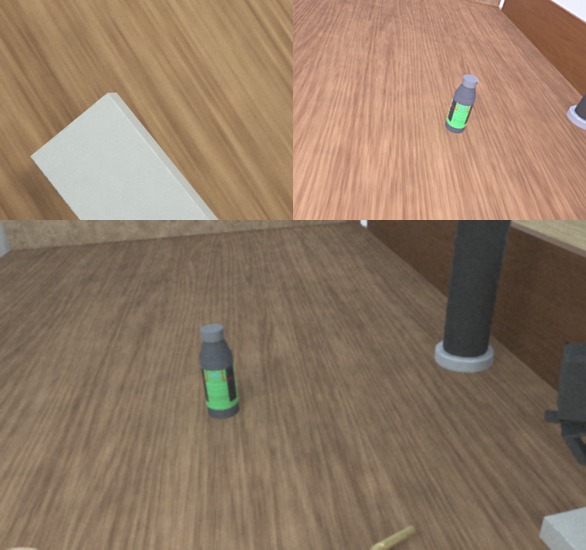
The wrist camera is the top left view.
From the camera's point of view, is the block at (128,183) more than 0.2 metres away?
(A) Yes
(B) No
B
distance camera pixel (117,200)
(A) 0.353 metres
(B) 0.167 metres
B
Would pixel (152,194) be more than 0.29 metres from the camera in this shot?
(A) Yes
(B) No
B
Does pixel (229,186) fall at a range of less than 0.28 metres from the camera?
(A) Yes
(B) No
A
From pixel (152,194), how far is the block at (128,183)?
0.012 metres
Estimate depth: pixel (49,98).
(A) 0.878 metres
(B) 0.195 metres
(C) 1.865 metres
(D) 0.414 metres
B
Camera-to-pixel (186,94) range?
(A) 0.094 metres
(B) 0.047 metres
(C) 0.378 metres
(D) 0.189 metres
D
